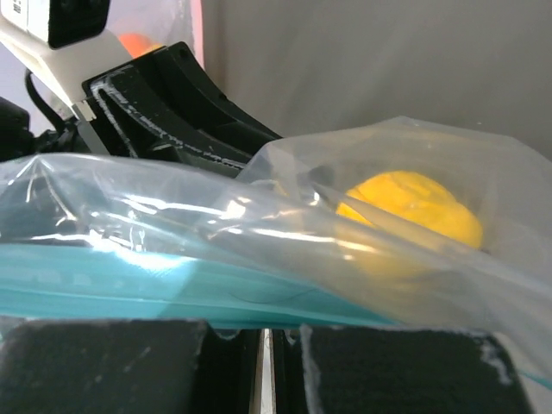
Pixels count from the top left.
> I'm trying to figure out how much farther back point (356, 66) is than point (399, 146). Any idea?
3.6 centimeters
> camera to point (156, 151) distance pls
16.8 centimeters
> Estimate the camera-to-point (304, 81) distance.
28.3 centimeters
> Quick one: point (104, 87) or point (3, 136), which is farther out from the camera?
point (3, 136)
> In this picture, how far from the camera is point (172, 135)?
16.0 centimeters
